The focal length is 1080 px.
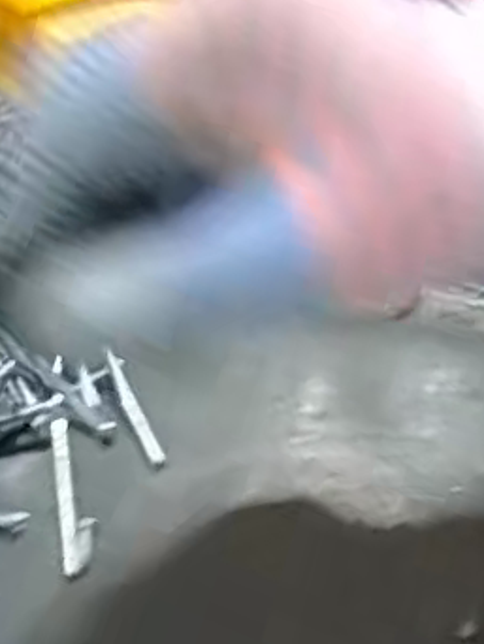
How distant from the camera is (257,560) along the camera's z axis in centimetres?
30.5

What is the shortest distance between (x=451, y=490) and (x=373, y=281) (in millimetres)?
135

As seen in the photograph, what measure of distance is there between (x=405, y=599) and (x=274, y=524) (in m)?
0.039

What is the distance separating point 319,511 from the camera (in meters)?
0.312

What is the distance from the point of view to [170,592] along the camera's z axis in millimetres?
300

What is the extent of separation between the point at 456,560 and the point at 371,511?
2.5cm

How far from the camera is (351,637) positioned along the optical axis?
11.57 inches

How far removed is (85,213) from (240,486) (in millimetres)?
140

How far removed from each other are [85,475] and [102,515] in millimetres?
13

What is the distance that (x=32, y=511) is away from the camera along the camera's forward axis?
1.024 ft

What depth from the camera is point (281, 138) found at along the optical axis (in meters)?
0.187

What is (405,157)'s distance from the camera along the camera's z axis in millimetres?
190

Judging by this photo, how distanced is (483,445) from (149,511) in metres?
0.098

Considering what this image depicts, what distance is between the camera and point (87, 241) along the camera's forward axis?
19.3 centimetres

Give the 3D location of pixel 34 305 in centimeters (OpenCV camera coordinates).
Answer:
(-3.8, -0.3, 19.4)

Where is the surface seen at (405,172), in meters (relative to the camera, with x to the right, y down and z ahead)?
(0.029, -0.026, 0.190)

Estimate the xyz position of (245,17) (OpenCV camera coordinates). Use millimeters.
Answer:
(1, -53, 185)

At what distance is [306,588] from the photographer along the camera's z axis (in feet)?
0.988
